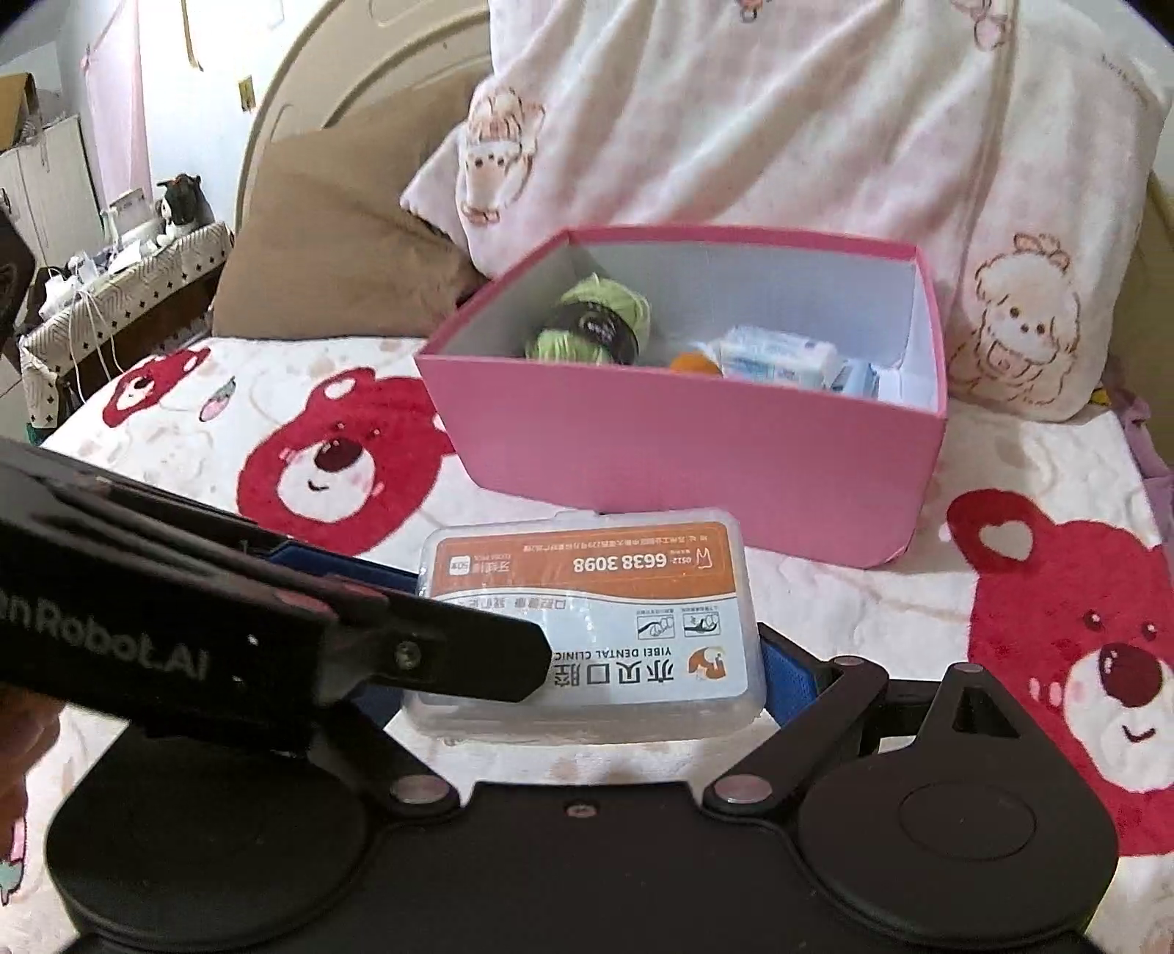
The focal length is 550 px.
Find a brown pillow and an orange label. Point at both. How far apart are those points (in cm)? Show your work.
Brown pillow: at (328, 256), depth ≈ 56.3 cm
Orange label: at (679, 561), depth ≈ 12.6 cm
Offset in the image plane ≈ 46.2 cm
Depth offset = 56.3 - 12.6 = 43.7 cm
Distance = sqrt(offset in the image plane^2 + depth offset^2) = sqrt(46.2^2 + 43.7^2) = 63.6 cm
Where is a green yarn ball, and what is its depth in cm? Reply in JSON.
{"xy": [552, 346], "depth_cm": 34.9}
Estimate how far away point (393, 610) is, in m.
0.085
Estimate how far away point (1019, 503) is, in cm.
26.0
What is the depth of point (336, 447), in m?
0.432
